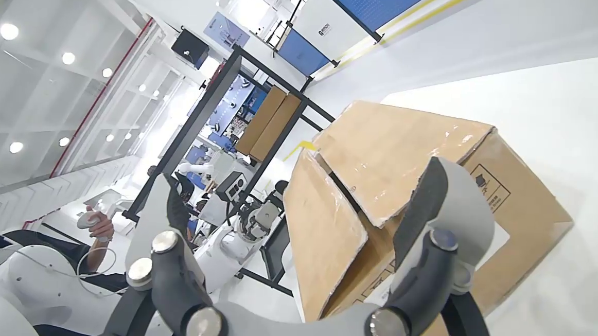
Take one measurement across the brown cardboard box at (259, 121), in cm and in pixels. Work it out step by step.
Real size ≈ 28.8 cm
Edge pixels: (240, 152), (280, 89)
Apparent size = √((280 − 240)² + (152 − 89)²) = 75 px
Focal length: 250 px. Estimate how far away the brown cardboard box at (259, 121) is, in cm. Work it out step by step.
Depth = focal length × real size ÷ apparent size = 250 × 28.8 ÷ 75 = 96.0 cm
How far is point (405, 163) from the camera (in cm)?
25.1
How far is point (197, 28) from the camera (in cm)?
352.7
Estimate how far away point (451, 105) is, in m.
0.493
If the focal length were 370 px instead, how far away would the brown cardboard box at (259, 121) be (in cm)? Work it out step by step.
Depth = focal length × real size ÷ apparent size = 370 × 28.8 ÷ 75 = 142.1 cm
